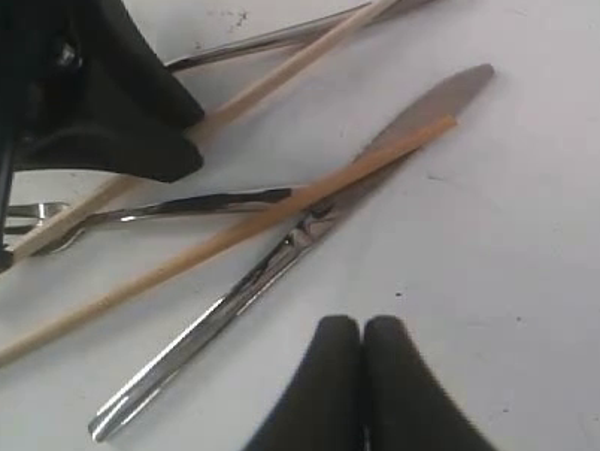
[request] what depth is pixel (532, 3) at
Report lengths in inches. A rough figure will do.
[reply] 12
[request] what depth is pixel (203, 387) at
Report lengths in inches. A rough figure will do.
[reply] 11
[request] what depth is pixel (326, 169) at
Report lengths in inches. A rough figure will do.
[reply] 12
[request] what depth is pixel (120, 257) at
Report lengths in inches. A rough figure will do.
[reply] 12
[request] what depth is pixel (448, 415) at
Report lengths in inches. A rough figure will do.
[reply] 3
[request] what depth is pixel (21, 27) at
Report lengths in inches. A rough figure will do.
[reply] 9
